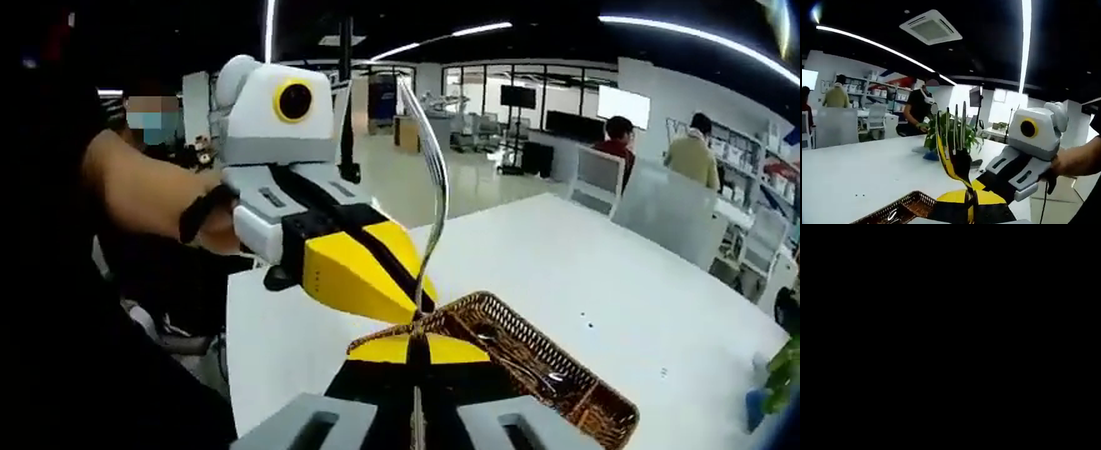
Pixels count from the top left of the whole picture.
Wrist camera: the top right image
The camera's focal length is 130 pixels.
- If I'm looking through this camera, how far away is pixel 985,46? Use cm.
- Approximately 276.9 cm.
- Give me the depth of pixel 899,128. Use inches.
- Approximately 68.2 in.
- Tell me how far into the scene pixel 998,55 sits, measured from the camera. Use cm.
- Approximately 301.8 cm.
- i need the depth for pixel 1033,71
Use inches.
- Approximately 121.0 in.
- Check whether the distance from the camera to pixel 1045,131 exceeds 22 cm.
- No.
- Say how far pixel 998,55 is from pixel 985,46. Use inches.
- Approximately 20.5 in.
